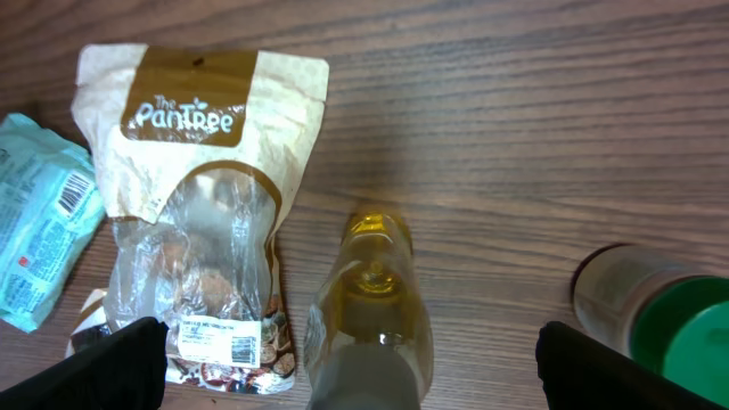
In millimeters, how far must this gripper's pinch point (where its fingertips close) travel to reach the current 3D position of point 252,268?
140

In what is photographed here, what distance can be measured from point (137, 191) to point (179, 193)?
0.075 feet

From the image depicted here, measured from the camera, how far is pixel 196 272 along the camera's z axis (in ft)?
0.741

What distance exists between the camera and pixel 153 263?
8.68 inches

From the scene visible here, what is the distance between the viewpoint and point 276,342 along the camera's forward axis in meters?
0.240

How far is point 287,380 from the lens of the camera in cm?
25.4

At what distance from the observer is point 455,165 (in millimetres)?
234

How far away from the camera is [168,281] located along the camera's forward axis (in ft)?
0.730

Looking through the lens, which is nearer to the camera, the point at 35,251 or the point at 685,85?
the point at 685,85

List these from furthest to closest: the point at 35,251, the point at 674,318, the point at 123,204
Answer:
1. the point at 35,251
2. the point at 123,204
3. the point at 674,318

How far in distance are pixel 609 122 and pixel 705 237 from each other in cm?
9.6

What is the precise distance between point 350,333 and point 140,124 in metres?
0.179

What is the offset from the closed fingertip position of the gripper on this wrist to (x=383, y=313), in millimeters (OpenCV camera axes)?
(7, -2, 16)

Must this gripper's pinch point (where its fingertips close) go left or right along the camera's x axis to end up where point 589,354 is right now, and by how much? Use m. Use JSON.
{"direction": "right", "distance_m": 0.048}

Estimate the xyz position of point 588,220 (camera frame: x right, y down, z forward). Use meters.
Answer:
(0.145, 0.011, 0.233)

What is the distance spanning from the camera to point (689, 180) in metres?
0.225

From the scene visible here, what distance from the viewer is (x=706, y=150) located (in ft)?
0.728

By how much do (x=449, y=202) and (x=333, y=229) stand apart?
78 mm

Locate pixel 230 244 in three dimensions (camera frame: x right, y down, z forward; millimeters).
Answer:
(-77, 24, 219)

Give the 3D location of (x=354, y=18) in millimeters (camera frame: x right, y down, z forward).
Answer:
(-4, -113, 225)

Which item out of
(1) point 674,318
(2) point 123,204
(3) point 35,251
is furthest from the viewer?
(3) point 35,251

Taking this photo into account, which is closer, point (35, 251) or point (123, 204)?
point (123, 204)

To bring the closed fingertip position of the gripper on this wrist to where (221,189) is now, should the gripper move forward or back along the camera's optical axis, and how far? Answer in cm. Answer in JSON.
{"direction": "forward", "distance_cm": 12.2}

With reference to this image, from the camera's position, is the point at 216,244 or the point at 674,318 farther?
the point at 216,244

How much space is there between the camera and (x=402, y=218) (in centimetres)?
24.1

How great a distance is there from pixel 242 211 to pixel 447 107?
13.9 centimetres
